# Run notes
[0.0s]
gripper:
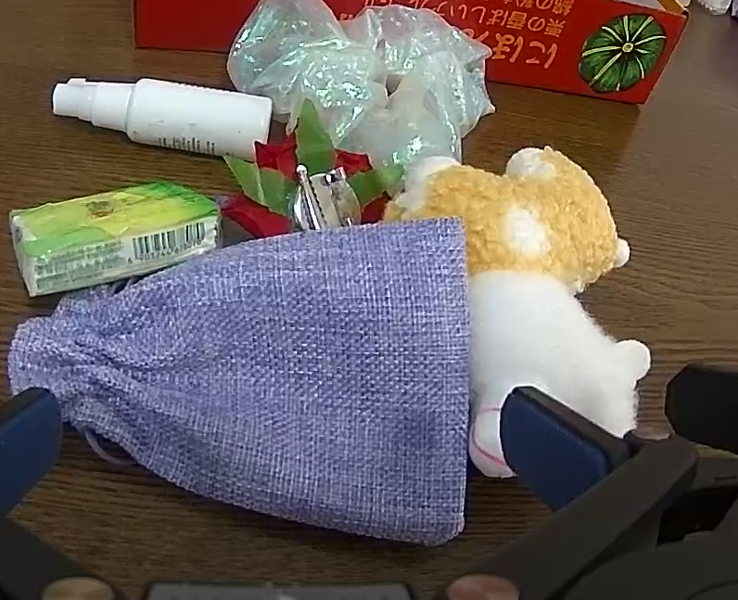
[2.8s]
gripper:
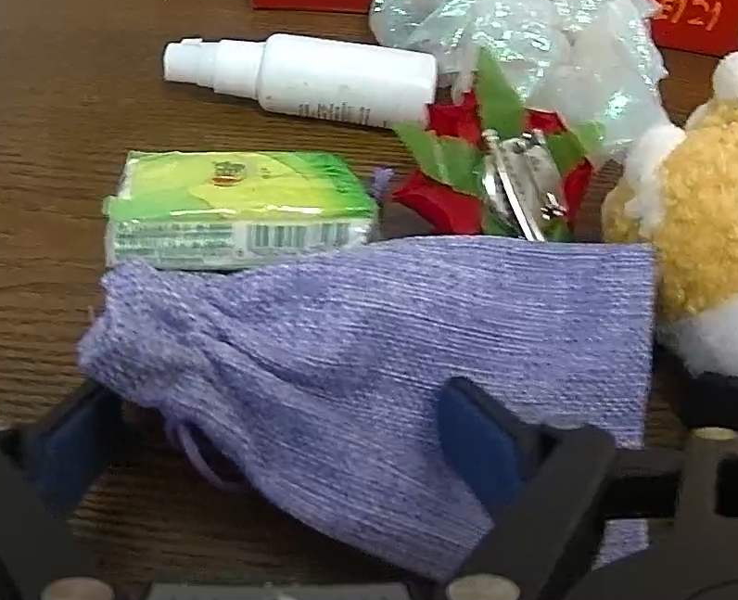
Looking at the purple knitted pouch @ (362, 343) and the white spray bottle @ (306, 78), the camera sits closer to the purple knitted pouch.
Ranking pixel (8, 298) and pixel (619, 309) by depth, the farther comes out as pixel (8, 298).
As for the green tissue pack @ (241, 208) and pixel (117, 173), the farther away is pixel (117, 173).
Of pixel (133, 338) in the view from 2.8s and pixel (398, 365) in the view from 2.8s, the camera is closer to pixel (133, 338) in the view from 2.8s.
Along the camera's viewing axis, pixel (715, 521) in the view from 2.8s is seven centimetres out.
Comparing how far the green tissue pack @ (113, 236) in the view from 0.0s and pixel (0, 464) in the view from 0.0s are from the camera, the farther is the green tissue pack @ (113, 236) in the view from 0.0s.
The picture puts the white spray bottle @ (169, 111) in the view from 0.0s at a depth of twenty-seven centimetres.
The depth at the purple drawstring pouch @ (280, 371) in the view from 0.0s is twenty-one centimetres.
